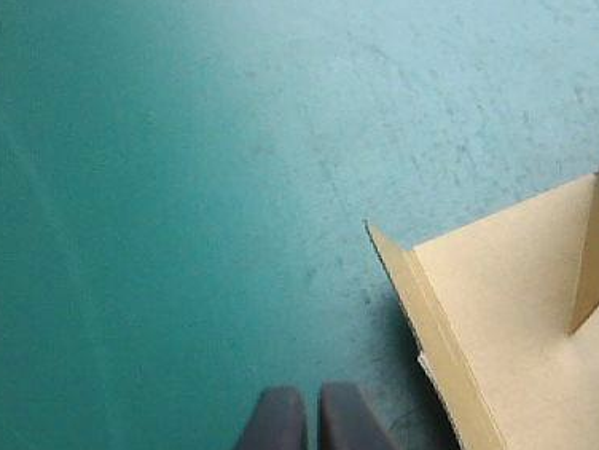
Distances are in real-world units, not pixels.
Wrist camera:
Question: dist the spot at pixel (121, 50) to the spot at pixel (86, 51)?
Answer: 21 millimetres

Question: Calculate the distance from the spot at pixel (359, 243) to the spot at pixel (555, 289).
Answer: 103 millimetres

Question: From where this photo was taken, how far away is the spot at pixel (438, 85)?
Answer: 448 millimetres

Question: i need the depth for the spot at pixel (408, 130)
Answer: 440 millimetres

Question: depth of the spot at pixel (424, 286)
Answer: 400 millimetres

